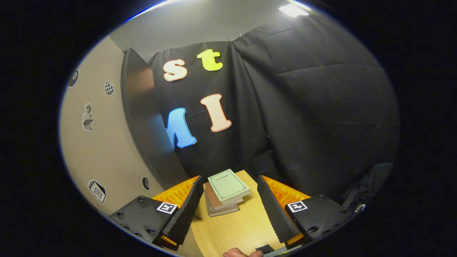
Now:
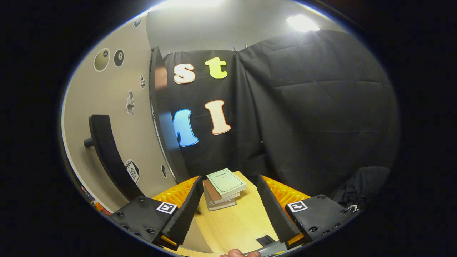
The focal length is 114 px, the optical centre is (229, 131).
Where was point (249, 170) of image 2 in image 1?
[256, 168]
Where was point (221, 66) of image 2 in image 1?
[215, 57]
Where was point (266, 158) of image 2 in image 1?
[274, 154]
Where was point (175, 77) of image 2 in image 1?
[165, 75]
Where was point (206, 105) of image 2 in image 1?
[202, 101]
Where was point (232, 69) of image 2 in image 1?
[228, 59]
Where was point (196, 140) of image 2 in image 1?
[194, 140]
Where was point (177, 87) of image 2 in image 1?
[168, 86]
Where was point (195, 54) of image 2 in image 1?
[185, 48]
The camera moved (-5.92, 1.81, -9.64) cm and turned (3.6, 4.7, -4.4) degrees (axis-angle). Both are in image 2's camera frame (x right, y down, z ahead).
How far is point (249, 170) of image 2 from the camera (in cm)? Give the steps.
Match in image 1: (256, 168)
Lens distortion: too large to triangulate
Depth ≈ 100.3 cm
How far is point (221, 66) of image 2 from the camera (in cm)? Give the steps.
Match in image 1: (215, 57)
Lens distortion: too large to triangulate
Depth ≈ 93.3 cm
